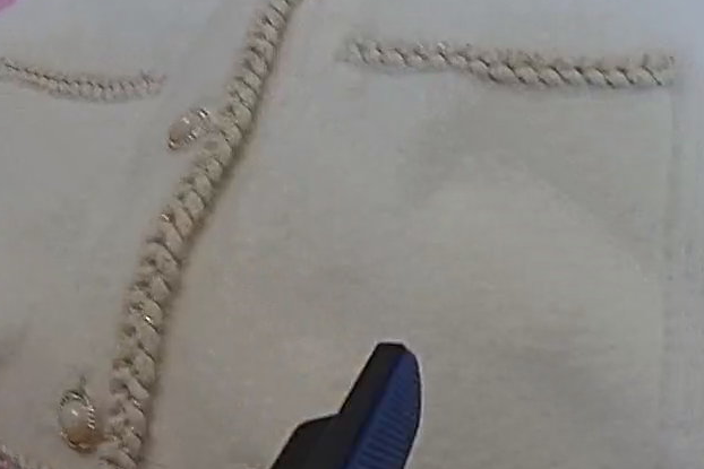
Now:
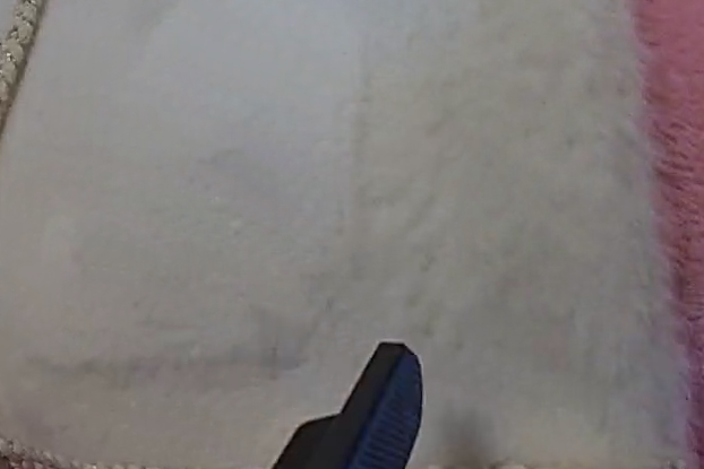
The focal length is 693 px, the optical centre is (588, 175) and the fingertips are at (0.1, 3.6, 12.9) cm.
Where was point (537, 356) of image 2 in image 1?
out of view
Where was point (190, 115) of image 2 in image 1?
[491, 304]
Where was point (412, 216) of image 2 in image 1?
out of view
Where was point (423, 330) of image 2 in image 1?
out of view
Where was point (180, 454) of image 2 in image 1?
out of view
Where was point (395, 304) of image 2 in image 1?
out of view
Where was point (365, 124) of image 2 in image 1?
[668, 367]
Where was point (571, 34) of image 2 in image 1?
out of view
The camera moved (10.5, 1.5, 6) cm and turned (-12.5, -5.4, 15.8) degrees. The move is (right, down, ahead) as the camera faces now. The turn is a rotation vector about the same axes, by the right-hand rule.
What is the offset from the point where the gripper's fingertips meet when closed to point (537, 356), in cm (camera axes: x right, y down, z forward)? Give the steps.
Same point in image 1: out of view, so can't triangulate
Depth by eye ≈ 12.7 cm
Right of the camera = (x − centre x) × depth ÷ focal length = (537 − 588) × 12.7 ÷ 693 = -0.9 cm
Down from the camera = (y − centre y) × depth ÷ focal length = (356 − 175) × 12.7 ÷ 693 = 3.3 cm
From the fingertips = (right, down, depth) − fingertips = (-0.9, 3.3, 12.7) − (0.1, 3.6, 12.9) = (-1.0, -0.3, -0.2) cm
Between the fingers? yes
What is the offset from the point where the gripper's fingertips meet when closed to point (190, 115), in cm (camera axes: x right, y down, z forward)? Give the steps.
Same point in image 1: (491, 304)
Lens distortion: too large to triangulate
Depth by eye ≈ 17.0 cm
Right of the camera ≈ -11.1 cm
Down from the camera ≈ -1.7 cm
From the fingertips = (right, down, depth) − fingertips = (-11.1, -1.7, 17.0) − (0.1, 3.6, 12.9) = (-11.2, -5.3, 4.1) cm
Between the fingers? no
